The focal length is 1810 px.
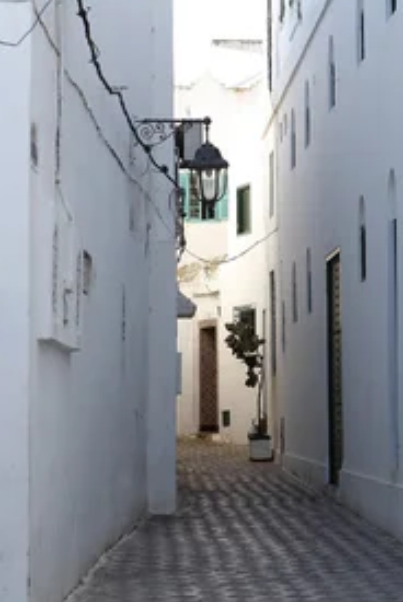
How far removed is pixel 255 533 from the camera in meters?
15.4

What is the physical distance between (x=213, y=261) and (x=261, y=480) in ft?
38.5

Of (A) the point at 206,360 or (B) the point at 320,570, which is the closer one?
(B) the point at 320,570

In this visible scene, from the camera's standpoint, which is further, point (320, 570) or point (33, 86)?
point (320, 570)

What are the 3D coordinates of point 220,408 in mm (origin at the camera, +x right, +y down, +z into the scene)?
(356, 2038, 34627)

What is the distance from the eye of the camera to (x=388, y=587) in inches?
448

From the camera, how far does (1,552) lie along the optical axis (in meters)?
8.67

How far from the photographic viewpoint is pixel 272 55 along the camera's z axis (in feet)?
91.5

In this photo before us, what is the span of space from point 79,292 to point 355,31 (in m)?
7.47

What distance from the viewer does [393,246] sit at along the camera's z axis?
590 inches

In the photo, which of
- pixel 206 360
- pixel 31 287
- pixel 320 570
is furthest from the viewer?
pixel 206 360

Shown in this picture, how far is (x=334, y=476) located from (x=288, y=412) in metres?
5.65

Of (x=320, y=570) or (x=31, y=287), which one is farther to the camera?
(x=320, y=570)

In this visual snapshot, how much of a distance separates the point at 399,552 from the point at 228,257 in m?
20.8

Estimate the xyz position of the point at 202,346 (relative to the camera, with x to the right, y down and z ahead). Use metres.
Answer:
(0.02, 0.90, 35.74)

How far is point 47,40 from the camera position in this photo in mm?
9434

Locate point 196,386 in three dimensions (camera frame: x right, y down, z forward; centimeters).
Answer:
(-11, 168, 3578)

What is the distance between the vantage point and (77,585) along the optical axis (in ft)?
36.8

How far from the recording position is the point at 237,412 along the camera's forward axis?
33.3 metres

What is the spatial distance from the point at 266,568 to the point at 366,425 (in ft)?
13.4

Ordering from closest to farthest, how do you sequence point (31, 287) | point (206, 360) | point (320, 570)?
point (31, 287)
point (320, 570)
point (206, 360)

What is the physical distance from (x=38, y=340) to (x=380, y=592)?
3298 mm

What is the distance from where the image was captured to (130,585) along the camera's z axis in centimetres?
1151
